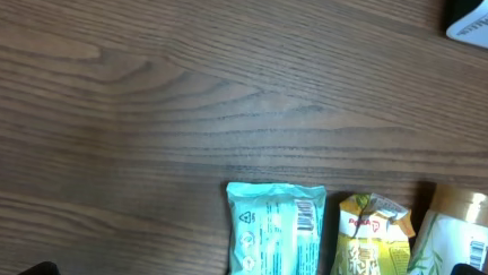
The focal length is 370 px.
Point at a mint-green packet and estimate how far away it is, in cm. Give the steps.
Pixel: (278, 209)
Edge pixels: (229, 261), (315, 268)
Apparent span = √((315 − 229)² + (268 − 261)²) = 86 px
Actual span ≈ 6.8 cm
Depth = focal length × actual span ÷ apparent span = 370 × 6.8 ÷ 86 = 29.3 cm
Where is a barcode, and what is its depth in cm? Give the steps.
Pixel: (306, 209)
Edge pixels: (304, 201), (306, 231)
Apparent span = √((306 − 304)² + (231 − 201)²) = 30 px
Actual span ≈ 2.4 cm
Depth = focal length × actual span ÷ apparent span = 370 × 2.4 ÷ 30 = 29.6 cm
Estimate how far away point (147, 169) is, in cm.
29.3
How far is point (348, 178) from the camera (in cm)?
32.5
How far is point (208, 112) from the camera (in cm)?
30.0
